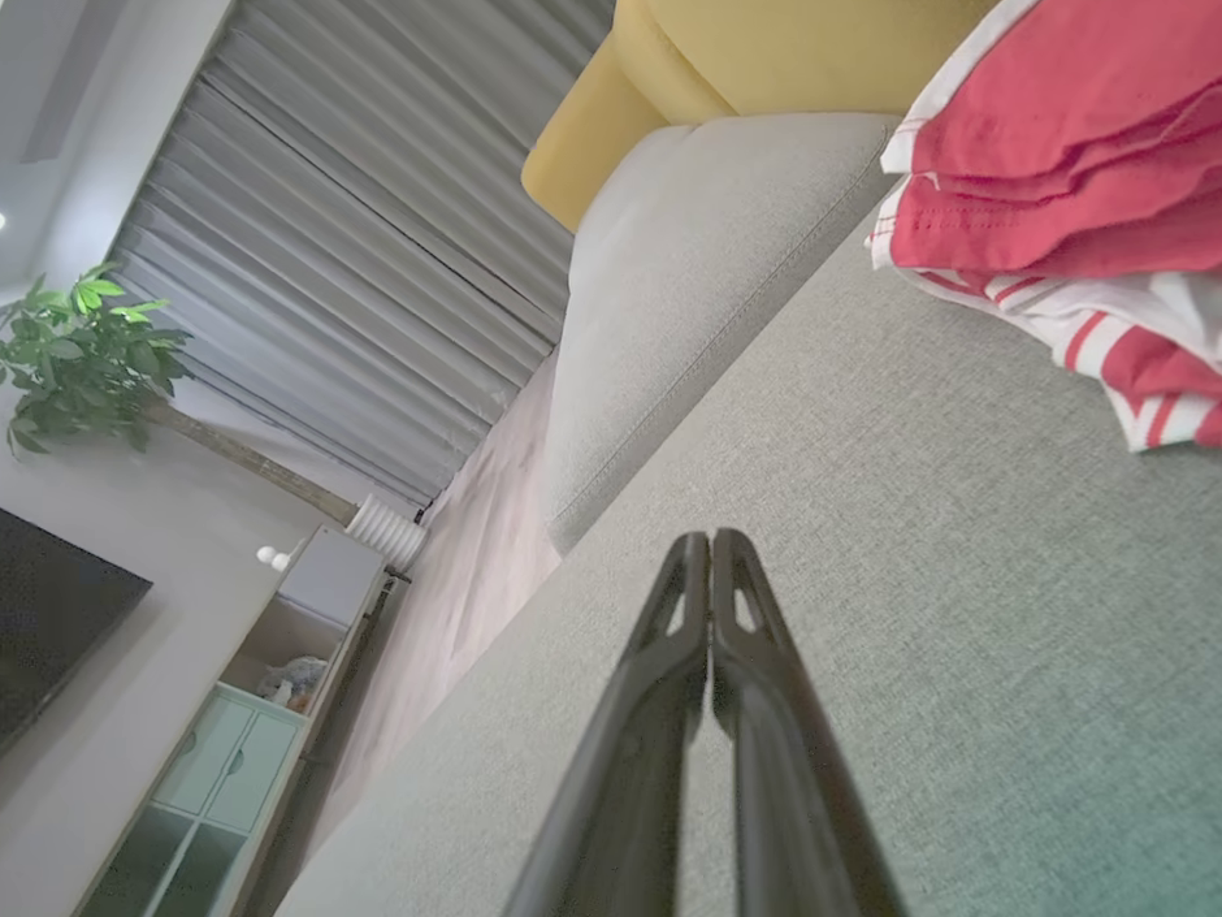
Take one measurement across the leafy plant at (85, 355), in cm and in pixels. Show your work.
Physical size ≈ 67.8 cm
Opposite edges: (84, 276), (86, 432)
Apparent size = sqrt((86 - 84)^2 + (432 - 276)^2) = 156 px
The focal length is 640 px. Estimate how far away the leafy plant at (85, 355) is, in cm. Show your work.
Depth = focal length * physical size / apparent size = 640 * 67.8 / 156 = 278.2 cm
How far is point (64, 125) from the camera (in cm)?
267.8
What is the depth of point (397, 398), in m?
3.673
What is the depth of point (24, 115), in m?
2.435
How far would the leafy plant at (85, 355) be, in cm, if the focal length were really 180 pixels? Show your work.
Depth = focal length * physical size / apparent size = 180 * 67.8 / 156 = 78.2 cm
